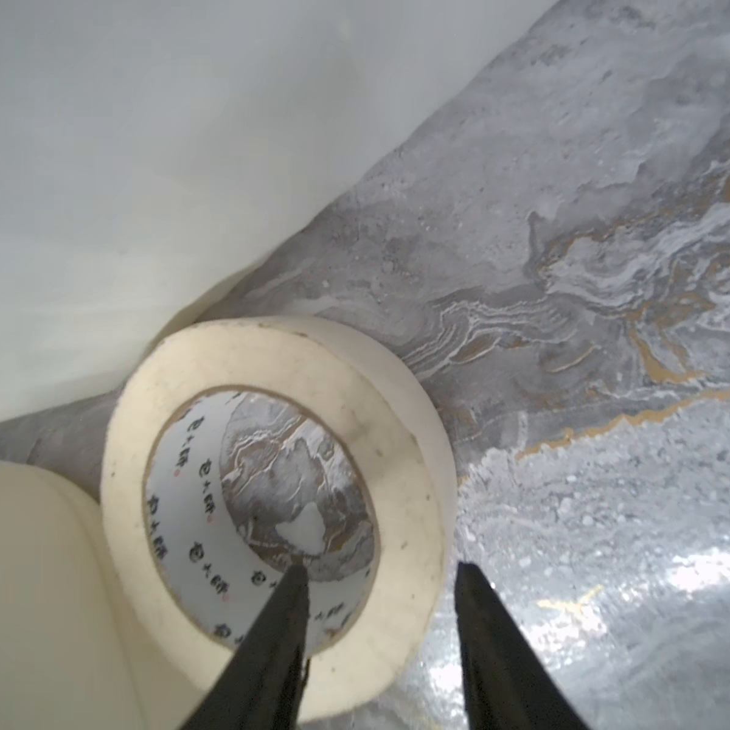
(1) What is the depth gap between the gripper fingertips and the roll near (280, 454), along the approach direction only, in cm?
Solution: 6.0 centimeters
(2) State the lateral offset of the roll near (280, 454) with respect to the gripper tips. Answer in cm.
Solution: 4.1 centimeters left
